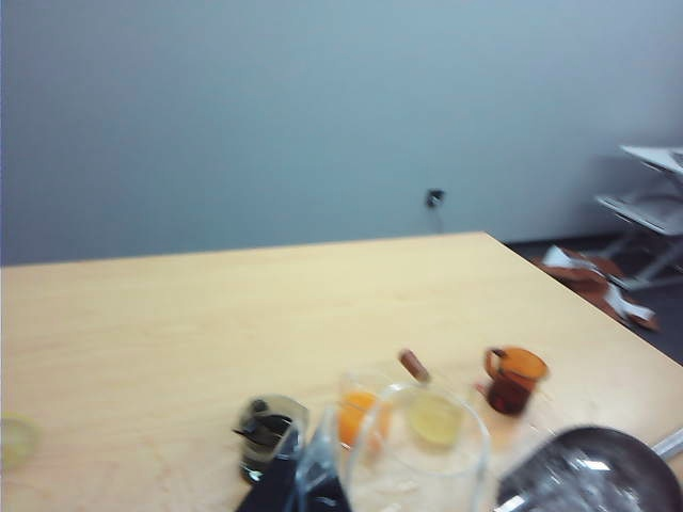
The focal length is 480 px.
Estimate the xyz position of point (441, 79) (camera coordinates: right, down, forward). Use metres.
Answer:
(0.397, -0.780, 2.127)

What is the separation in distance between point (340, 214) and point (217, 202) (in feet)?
1.93

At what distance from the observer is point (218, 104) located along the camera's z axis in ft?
5.68

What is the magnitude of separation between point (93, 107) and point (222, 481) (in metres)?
1.49

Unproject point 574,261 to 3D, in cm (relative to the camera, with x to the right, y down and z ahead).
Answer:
(127.9, 2.5, 277.8)

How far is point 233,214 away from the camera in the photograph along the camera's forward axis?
6.516ft

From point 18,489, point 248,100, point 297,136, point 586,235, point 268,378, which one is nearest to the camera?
point 18,489

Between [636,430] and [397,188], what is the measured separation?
72.31 inches

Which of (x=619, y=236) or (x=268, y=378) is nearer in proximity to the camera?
(x=268, y=378)

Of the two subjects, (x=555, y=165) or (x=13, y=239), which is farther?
(x=555, y=165)

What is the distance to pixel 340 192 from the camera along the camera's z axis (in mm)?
2192

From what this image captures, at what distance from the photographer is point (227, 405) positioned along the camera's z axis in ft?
1.68

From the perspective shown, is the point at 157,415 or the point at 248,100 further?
the point at 248,100

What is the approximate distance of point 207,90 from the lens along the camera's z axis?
5.544 ft

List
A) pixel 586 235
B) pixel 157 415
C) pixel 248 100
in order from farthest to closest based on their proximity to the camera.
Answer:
pixel 586 235
pixel 248 100
pixel 157 415

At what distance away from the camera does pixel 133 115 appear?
162.0 cm

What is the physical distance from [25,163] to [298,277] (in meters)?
1.27

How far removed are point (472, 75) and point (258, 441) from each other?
211.8cm

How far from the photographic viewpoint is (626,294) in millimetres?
2735

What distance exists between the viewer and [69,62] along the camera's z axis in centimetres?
146.1

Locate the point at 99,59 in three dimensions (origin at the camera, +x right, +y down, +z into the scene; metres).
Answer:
(-0.769, -0.609, 1.494)

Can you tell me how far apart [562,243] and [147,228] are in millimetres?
2525

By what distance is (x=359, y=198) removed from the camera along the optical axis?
225.8cm
